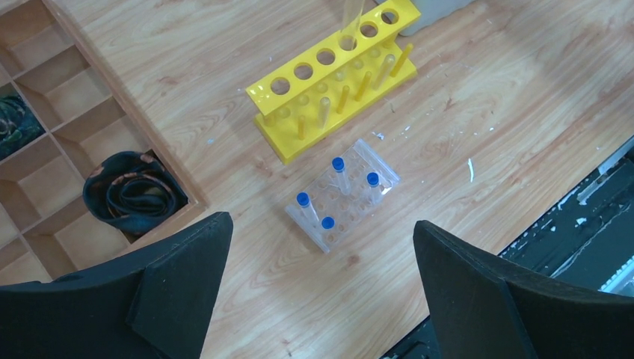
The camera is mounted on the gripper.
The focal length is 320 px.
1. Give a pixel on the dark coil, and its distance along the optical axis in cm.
(133,196), 36.7 cm
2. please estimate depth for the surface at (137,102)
43.6 cm.
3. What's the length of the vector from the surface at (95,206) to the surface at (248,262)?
18.0 cm.
